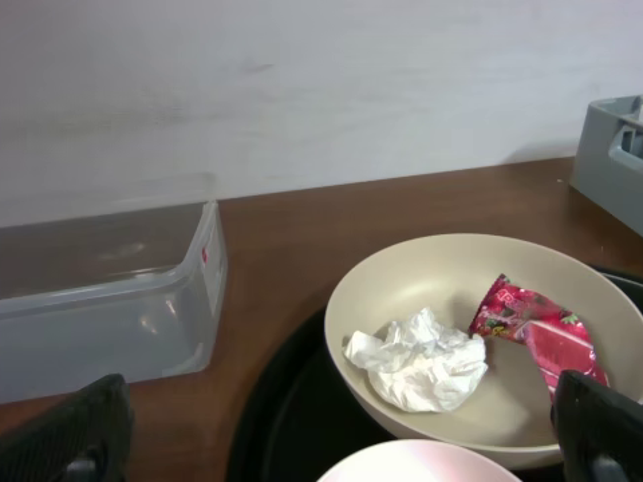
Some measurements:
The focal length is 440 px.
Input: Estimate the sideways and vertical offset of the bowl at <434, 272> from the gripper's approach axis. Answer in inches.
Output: 3.0 in to the right and 4.6 in down
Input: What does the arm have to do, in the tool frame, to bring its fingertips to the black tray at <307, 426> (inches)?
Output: 0.9 in to the left, 6.2 in down and 5.0 in forward
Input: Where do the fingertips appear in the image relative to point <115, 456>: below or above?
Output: above
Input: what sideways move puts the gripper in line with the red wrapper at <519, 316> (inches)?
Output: 4.7 in to the right
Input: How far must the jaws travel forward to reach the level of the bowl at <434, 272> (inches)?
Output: 10.1 in
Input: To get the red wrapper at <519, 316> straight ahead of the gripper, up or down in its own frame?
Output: down
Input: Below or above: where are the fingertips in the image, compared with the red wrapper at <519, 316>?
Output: below
